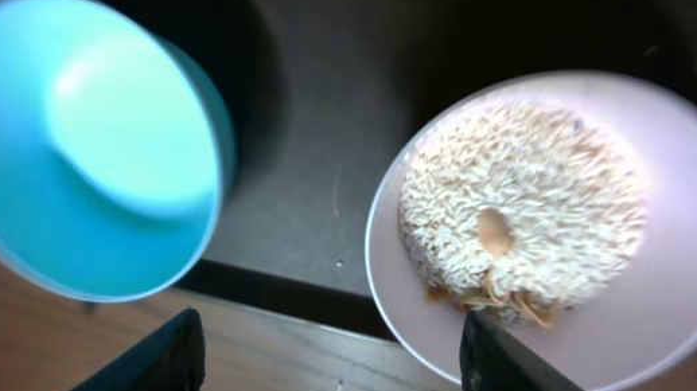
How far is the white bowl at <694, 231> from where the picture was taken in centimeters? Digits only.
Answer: 15.3
